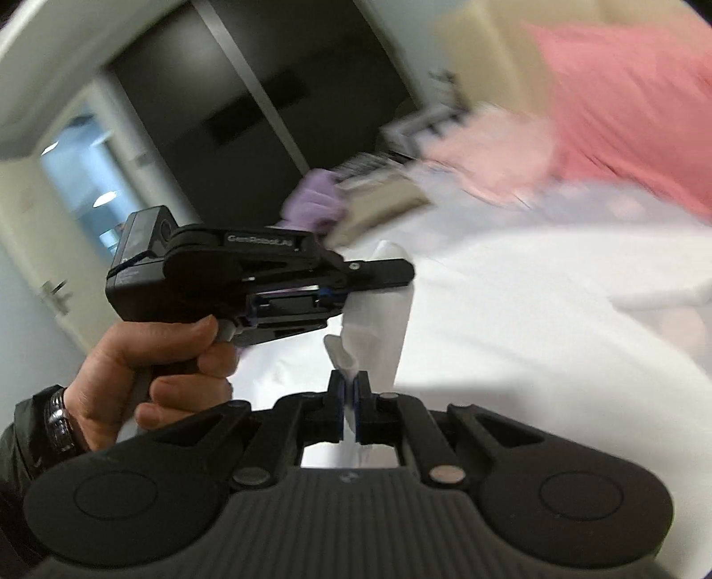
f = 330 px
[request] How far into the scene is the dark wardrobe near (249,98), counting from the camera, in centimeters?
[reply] 169.0
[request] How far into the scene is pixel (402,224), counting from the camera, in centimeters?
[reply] 83.8
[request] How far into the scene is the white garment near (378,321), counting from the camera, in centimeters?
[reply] 15.3
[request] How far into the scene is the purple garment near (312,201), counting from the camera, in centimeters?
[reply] 96.7
